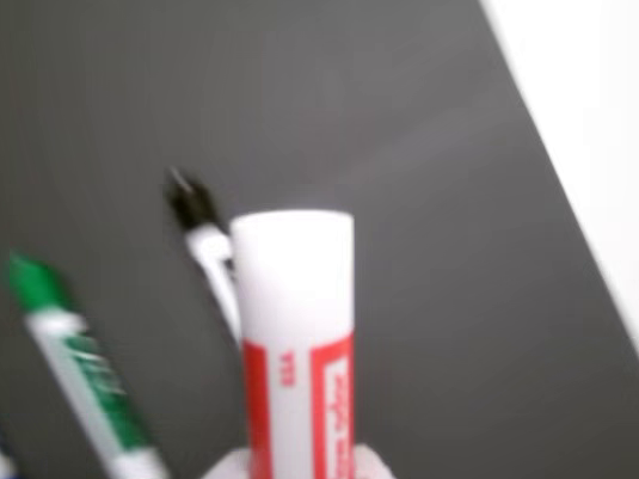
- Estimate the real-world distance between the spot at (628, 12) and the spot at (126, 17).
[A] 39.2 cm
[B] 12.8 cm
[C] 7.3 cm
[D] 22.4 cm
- D
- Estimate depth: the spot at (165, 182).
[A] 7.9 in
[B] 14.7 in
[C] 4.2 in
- A
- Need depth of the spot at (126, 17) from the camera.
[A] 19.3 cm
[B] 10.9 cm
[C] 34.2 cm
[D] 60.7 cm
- A
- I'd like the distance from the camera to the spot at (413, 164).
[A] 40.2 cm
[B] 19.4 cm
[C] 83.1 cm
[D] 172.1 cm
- B
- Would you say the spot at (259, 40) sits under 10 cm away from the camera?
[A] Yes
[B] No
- B
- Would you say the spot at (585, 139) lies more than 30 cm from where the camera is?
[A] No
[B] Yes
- A
